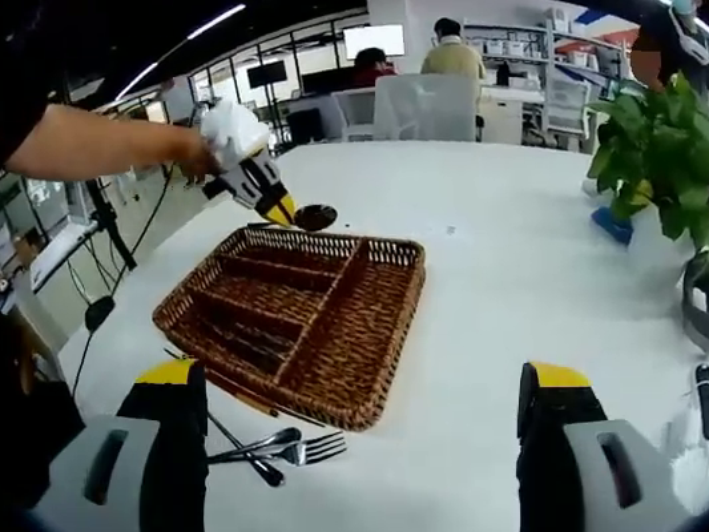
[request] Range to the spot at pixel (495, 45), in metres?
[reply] 3.129m
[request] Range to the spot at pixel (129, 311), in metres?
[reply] 0.442m
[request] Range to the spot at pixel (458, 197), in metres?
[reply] 0.588m
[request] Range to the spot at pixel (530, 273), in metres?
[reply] 0.377m
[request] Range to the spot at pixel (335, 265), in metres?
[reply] 0.449m
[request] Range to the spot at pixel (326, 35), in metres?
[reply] 4.424m
